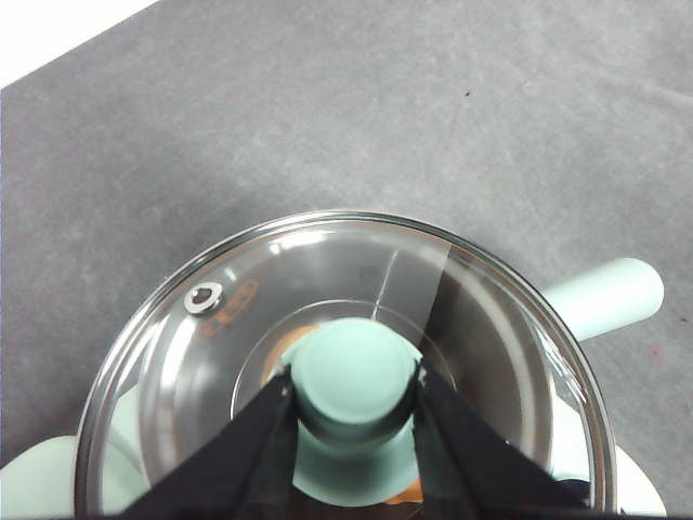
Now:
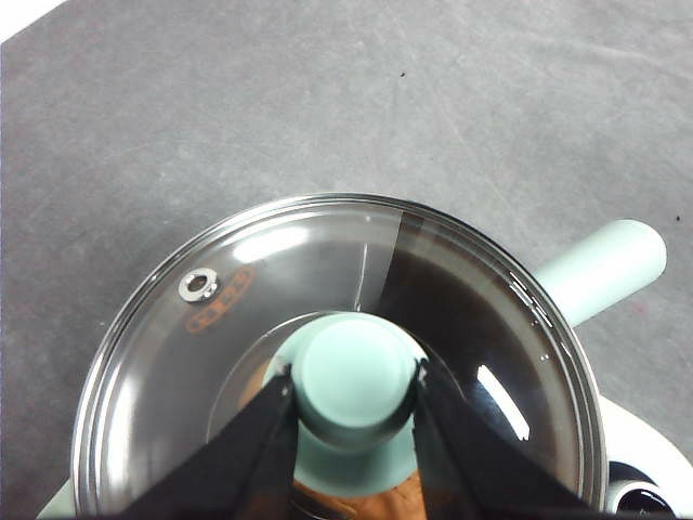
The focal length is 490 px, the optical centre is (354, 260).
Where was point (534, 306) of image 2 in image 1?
moved
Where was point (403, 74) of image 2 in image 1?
[467, 93]
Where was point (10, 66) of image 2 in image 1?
[121, 42]
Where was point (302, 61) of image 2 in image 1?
[376, 70]
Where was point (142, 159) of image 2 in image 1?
[220, 141]
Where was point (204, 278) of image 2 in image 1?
moved
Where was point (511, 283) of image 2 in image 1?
moved
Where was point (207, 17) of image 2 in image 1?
[297, 19]
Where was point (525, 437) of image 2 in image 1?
hidden
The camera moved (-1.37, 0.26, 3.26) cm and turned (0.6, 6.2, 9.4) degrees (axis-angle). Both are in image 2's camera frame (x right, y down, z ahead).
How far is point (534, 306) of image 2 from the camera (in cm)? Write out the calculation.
Same point in image 1: it moved, so can't triangulate
Depth: about 17.1 cm
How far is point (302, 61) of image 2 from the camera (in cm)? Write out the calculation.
Same point in image 1: (376, 70)
Lens distortion: small
With the camera's turn undone = (376, 70) rotated by (-0.6, -6.2, -9.4) degrees = (292, 78)
Disparity in y = 78 - 61 = 17 px
Pixels from centre = 78 - 260 = -182 px
Depth = (focal length * move down - pixels from centre * move ahead) / disparity = (490 * 0.26 - (-182) * 3.26) / 17 = (127.4 - (-593.32)) / 17 = 720.72 / 17 = 42.4 cm
